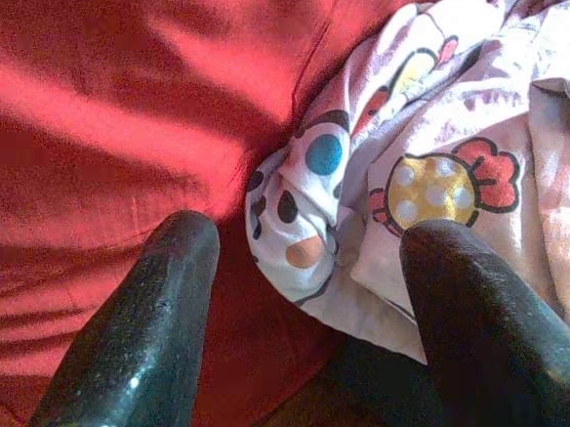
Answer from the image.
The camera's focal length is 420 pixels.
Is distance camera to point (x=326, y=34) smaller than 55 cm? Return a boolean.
true
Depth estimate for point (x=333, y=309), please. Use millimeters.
332 mm
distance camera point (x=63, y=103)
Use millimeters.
134 mm
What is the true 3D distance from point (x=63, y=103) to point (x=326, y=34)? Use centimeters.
17.5 cm
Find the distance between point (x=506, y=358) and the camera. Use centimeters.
6.3 cm
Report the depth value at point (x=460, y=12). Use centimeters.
35.9 cm
